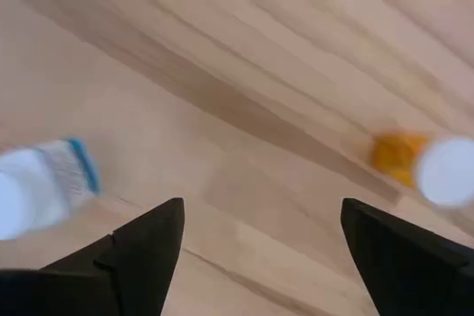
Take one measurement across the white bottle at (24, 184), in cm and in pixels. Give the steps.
True span: about 4.9 cm
Endpoints: (13, 150), (39, 229)
Apparent span = sqrt((39 - 13)^2 + (229 - 150)^2) = 83 px
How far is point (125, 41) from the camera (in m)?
0.217
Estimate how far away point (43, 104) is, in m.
0.222
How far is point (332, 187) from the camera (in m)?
0.248
